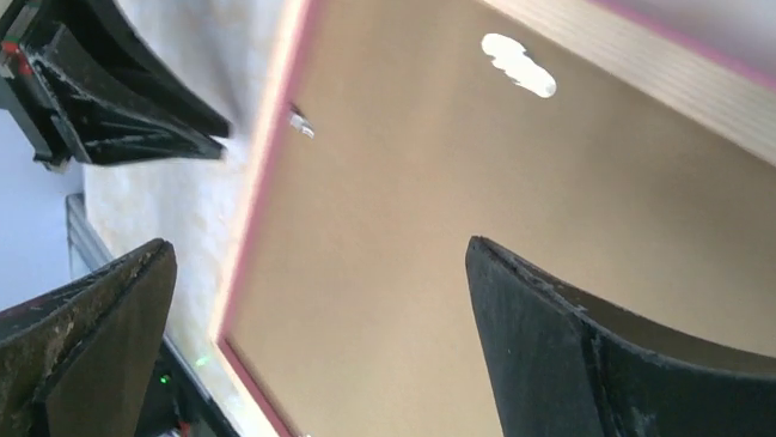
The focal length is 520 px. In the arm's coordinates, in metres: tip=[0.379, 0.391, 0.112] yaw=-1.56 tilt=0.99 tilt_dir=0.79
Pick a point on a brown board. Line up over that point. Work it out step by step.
Brown board: pixel (588, 177)
Spot straight below the gripper: (487, 191)
Error right in the image ≈ 0.039 m
Error up in the image ≈ 0.013 m
Image right, in the arm's axes = (cos(yaw), sin(yaw)) = (cos(-1.56), sin(-1.56)) = (0.011, -1.000)
Image up, in the arm's axes = (-sin(yaw), cos(yaw)) = (1.000, 0.011)
Move = error right × image right + error up × image up = 0.039 × (0.011, -1.000) + 0.013 × (1.000, 0.011) = (0.013, -0.039) m
New position = tip + move = (0.379, 0.391) + (0.013, -0.039) = (0.392, 0.352) m
Length of the move = √(0.013² + (-0.039)²) = 0.041 m
Lined up to begin with (within 0.02 m)? 0.041 ≥ 0.02, so no
